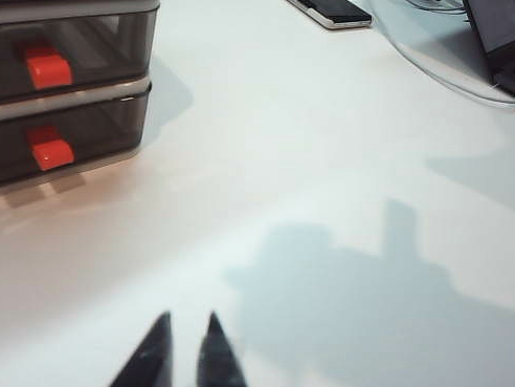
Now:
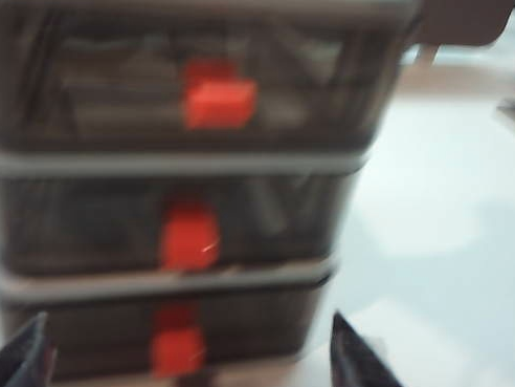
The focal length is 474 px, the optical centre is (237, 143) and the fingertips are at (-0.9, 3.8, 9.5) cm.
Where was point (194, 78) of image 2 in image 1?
out of view
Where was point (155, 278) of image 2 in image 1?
[26, 102]
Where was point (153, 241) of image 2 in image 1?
[16, 76]
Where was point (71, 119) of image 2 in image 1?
out of view
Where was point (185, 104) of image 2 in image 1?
out of view
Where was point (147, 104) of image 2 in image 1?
out of view
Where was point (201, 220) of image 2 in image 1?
[52, 54]
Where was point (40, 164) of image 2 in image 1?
out of view
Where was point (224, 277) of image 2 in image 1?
[78, 95]
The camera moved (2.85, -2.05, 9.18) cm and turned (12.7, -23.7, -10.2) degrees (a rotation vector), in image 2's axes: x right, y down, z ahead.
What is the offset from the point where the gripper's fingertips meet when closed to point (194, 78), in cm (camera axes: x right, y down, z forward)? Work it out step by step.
Same point in image 1: out of view, so can't triangulate
Depth ≈ 13.3 cm
Right of the camera = (x - centre x) × depth / focal length = (194 - 237) × 13.3 / 474 = -1.2 cm
Down from the camera = (y - centre y) × depth / focal length = (78 - 143) × 13.3 / 474 = -1.8 cm
From the fingertips = (right, down, depth) - fingertips = (-1.2, -1.8, 13.3) - (-0.9, 3.8, 9.5) = (-0.3, -5.6, 3.8) cm
Between the fingers? no
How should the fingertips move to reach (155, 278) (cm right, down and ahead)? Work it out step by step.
Same point in image 1: (26, 102)
Lens distortion: small
With the camera's turn undone = (26, 102) rotated by (-12.7, 23.7, 10.2) degrees = (235, 190)
Parallax in y = 190 - 278 = -88 px
Pixels from centre = 190 - 143 = 47 px
Depth = (focal length × move down - pixels from centre × move ahead) / parallax = (474 × (-2.05) - 47 × 9.18) / (-88) = (-971.7 - 431.46) / (-88) = -1403.16 / (-88) = 15.9 cm
Right of the camera = (x - centre x) × depth / focal length = (155 - 237) × 15.9 / 474 = -2.8 cm
Down from the camera = (y - centre y) × depth / focal length = (278 - 143) × 15.9 / 474 = 4.5 cm
From the fingertips = (right, down, depth) - fingertips = (-2.8, 4.5, 15.9) - (-0.9, 3.8, 9.5) = (-1.9, 0.7, 6.4) cm
Between the fingers? no
